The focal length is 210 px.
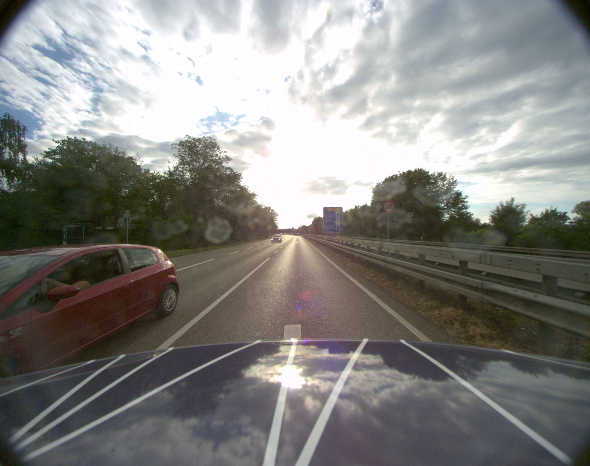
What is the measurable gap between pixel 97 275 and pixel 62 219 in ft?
99.5

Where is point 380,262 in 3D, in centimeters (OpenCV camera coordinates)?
(271, 86, 671)

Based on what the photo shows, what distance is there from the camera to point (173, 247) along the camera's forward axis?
22083 mm

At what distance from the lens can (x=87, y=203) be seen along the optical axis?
85.5 feet

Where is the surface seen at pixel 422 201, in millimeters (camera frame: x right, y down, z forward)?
(17138, -4542, 28055)

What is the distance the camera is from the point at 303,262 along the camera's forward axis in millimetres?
11471

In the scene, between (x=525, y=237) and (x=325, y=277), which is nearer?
(x=325, y=277)

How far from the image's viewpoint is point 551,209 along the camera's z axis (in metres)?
48.9

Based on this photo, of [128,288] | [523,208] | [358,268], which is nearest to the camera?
[128,288]

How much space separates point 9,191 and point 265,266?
29415mm

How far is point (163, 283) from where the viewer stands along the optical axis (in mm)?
3958

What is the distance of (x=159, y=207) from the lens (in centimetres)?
4746

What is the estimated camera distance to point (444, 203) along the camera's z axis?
30.6 m

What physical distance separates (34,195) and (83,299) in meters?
32.9

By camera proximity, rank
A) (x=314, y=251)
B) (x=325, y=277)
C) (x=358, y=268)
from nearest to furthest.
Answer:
(x=325, y=277), (x=358, y=268), (x=314, y=251)

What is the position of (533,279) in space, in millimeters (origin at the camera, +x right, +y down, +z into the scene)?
(2845, 524, 2483)

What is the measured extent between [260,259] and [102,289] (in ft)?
35.5

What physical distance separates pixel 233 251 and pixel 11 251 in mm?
21571

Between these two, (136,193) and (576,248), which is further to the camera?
(136,193)

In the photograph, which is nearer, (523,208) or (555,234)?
(555,234)

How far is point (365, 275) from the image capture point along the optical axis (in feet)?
25.2

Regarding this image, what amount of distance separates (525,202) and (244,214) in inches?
1740

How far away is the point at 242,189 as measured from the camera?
139 ft
